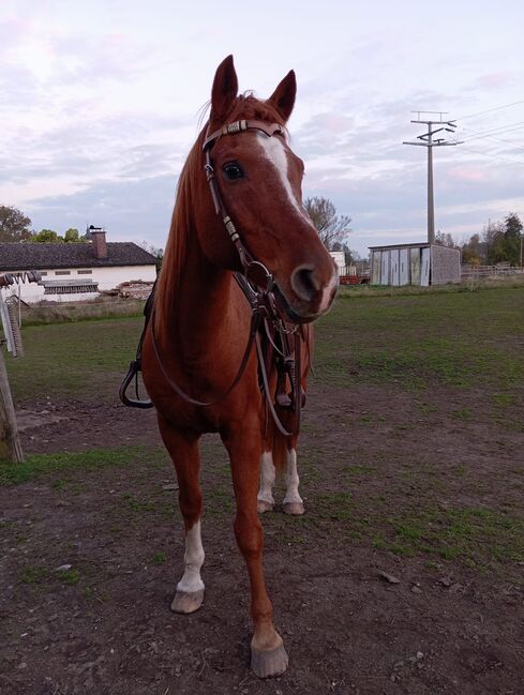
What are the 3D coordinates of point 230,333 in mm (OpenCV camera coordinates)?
(-161, -72, 2729)

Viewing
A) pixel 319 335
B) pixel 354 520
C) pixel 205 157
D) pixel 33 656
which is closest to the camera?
pixel 205 157

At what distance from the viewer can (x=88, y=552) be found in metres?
3.75

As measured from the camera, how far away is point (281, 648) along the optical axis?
2600 millimetres

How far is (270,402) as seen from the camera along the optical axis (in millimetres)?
2953

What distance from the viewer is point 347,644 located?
106 inches

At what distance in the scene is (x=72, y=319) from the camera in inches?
932

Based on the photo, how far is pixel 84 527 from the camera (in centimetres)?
411

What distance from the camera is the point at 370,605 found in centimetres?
301

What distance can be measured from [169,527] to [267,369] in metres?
1.59

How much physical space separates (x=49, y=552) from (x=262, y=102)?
331 cm

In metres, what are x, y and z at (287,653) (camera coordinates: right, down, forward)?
(0.13, 1.55, 2.67)

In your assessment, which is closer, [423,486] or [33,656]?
[33,656]

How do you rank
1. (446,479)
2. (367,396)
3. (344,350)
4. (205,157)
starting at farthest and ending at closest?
(344,350), (367,396), (446,479), (205,157)

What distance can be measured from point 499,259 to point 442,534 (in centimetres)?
6336

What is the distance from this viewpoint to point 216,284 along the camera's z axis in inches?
99.3

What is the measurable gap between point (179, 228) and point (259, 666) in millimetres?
2130

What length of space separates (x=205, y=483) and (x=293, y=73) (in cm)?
361

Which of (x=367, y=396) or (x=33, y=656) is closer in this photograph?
(x=33, y=656)

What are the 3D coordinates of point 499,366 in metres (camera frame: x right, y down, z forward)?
(4.23, 0.34, 9.37)

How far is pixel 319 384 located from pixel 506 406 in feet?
9.73

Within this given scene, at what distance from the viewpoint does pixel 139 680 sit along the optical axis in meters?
2.52
